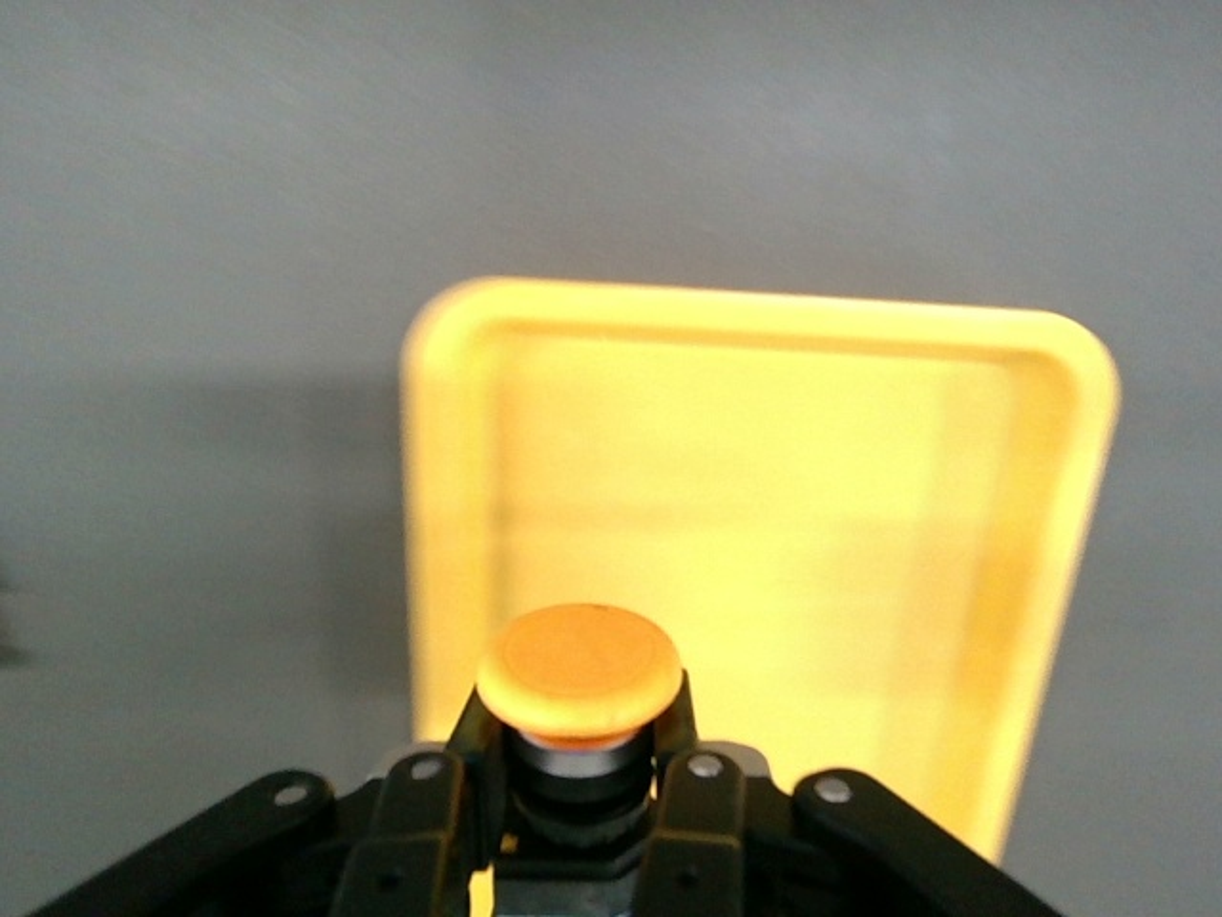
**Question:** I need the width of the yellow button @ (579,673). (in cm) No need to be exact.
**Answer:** 4 cm

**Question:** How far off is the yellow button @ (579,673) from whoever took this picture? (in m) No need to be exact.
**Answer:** It's 0.13 m away.

